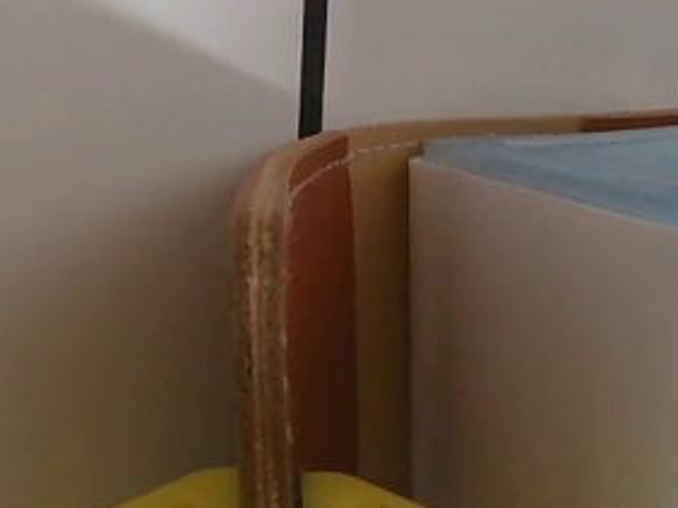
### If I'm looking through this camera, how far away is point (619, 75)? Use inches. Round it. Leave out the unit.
6

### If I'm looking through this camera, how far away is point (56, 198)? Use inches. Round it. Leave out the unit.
4

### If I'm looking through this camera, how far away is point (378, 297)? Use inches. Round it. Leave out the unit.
5

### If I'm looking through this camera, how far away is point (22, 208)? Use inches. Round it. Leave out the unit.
3

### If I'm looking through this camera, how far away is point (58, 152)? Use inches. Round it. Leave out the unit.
4

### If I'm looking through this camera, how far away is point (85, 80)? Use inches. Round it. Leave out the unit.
4

